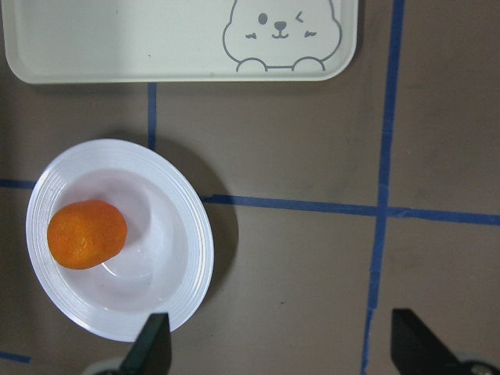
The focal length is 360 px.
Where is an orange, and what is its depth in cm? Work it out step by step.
Pixel: (87, 230)
Edges: (48, 246), (124, 221)
Size in the image = sqrt((124 - 48)^2 + (246 - 221)^2) = 80 px
Actual size ≈ 7.7 cm
Distance from the camera = focal length * actual size / size in the image = 360 * 7.7 / 80 = 34.6 cm
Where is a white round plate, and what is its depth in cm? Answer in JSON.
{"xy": [160, 273], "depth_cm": 40.6}
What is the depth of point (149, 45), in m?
0.38
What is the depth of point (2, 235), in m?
0.45
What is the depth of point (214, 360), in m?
0.42
